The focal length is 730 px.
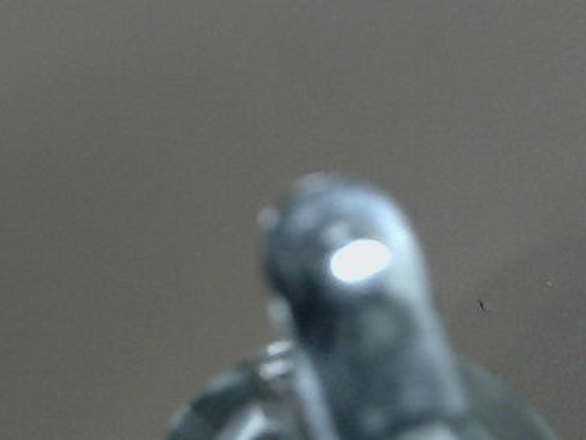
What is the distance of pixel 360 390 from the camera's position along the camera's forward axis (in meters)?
0.23

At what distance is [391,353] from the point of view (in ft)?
0.78

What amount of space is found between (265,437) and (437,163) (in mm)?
114

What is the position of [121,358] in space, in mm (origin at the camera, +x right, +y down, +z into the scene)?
(-61, 49, 258)

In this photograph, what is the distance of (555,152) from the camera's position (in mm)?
262

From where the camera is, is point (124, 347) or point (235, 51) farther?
point (235, 51)

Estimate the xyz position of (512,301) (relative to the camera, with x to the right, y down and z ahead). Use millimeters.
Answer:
(73, 27, 245)

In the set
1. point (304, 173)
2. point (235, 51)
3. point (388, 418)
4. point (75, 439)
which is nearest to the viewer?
point (388, 418)

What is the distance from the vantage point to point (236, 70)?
0.29 m

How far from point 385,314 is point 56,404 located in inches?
4.67

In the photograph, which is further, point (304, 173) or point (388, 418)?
point (304, 173)

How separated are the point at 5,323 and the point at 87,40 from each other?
0.12m

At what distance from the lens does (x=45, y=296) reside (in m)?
0.27

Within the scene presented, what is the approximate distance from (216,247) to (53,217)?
0.07m

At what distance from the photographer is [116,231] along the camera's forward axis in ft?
0.91

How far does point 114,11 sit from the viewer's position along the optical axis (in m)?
0.31

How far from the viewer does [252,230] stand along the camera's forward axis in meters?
0.27

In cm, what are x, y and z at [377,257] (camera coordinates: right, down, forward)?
(2.9, 1.3, 25.5)

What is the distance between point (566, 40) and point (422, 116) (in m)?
0.06

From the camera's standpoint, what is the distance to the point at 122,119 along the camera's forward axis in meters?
0.29

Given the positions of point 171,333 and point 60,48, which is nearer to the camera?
point 171,333

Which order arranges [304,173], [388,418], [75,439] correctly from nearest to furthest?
[388,418] < [75,439] < [304,173]

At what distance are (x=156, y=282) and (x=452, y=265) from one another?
10.6cm
